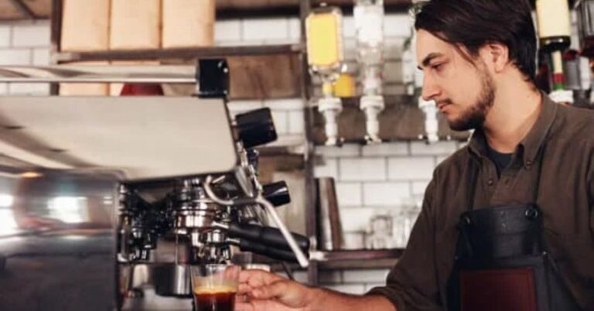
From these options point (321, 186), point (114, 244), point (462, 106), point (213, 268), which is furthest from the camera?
point (321, 186)

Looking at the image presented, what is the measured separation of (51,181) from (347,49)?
226 cm

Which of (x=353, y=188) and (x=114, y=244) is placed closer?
(x=114, y=244)

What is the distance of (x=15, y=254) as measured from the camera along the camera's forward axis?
3.21 ft

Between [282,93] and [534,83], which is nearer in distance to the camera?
[534,83]

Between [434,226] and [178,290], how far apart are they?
0.72 m

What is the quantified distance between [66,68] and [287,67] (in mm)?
1676

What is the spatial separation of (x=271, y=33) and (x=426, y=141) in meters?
0.82

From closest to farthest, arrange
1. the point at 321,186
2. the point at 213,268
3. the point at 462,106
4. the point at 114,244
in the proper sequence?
the point at 114,244, the point at 213,268, the point at 462,106, the point at 321,186

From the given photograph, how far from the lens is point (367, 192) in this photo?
3.04m

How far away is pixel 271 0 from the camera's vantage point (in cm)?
303

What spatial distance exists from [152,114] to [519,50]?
1.00m

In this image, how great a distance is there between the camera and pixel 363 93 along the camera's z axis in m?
2.78

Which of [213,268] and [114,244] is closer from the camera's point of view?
[114,244]

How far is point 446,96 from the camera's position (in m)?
1.67

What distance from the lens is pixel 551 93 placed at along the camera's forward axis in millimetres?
2523

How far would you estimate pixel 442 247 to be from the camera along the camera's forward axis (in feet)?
5.68

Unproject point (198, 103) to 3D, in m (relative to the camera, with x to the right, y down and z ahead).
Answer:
(-0.15, -0.08, 1.06)

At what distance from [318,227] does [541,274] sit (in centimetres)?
126

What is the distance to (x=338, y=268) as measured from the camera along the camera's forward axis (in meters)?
2.99

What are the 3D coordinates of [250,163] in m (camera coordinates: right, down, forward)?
(-0.08, 0.01, 1.31)

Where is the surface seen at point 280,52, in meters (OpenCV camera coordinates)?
(-0.06, -0.38, 2.64)

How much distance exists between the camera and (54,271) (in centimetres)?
97
